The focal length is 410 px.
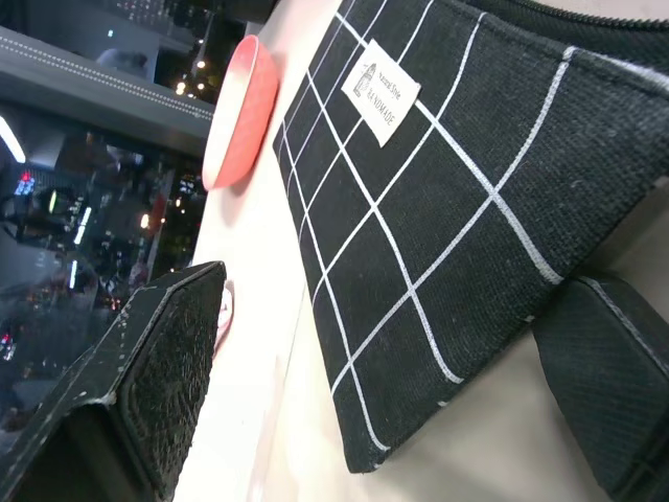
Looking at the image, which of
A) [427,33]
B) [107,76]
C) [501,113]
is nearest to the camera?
[501,113]

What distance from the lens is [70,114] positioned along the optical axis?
73.3cm

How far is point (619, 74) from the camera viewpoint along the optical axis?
0.070 m

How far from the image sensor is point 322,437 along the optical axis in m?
0.171

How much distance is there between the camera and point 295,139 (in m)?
0.246

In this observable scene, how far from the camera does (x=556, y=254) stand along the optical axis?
78 mm

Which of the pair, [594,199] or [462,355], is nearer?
[594,199]

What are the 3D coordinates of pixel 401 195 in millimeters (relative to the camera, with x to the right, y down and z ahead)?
(20, -18, 125)

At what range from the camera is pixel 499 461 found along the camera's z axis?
0.095m

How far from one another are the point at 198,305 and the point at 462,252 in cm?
6.0

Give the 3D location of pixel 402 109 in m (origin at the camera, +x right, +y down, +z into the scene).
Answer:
(0.023, -0.048, 0.137)

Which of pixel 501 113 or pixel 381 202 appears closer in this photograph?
pixel 501 113

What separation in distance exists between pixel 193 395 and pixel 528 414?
0.236 feet

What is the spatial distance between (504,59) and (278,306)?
19.4cm

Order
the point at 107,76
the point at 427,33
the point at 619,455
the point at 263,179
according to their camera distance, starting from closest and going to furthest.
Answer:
the point at 619,455 < the point at 427,33 < the point at 263,179 < the point at 107,76

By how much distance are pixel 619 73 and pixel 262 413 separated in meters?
0.234

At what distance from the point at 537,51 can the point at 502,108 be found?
13mm

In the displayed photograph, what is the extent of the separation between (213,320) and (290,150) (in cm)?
17.6

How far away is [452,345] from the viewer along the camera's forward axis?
0.322 feet

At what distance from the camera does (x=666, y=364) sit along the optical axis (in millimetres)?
60

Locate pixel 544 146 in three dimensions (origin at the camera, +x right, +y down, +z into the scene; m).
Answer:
(0.042, -0.021, 0.082)

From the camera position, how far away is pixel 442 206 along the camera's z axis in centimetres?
10.6

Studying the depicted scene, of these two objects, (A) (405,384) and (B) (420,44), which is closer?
(A) (405,384)
